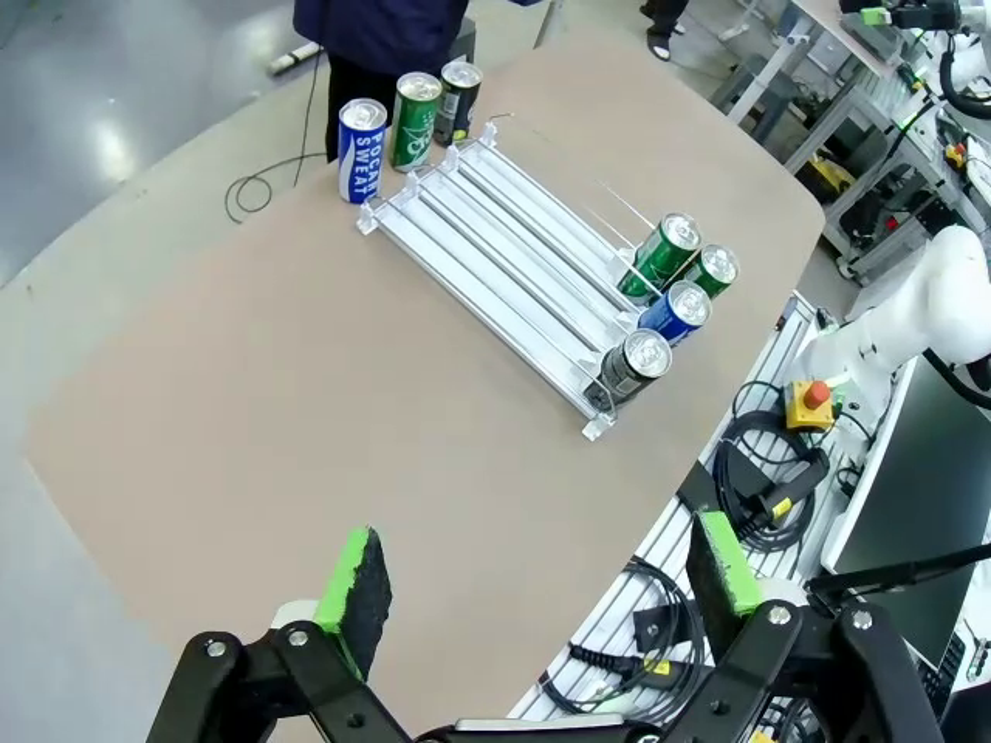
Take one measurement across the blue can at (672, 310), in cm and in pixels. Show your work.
Physical size ≈ 4.9 cm
Edge pixels: (659, 297), (693, 331)
Size in pixels = √((693 − 659)² + (331 − 297)²) = 48 px
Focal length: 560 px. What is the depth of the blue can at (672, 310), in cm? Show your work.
Distance = focal length × physical size / size in pixels = 560 × 4.9 / 48 = 57.2 cm
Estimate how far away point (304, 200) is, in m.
0.65
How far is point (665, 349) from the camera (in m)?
0.54
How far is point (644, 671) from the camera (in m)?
0.65
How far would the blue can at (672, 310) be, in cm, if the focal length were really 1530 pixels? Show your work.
Distance = focal length × physical size / size in pixels = 1530 × 4.9 / 48 = 156.2 cm
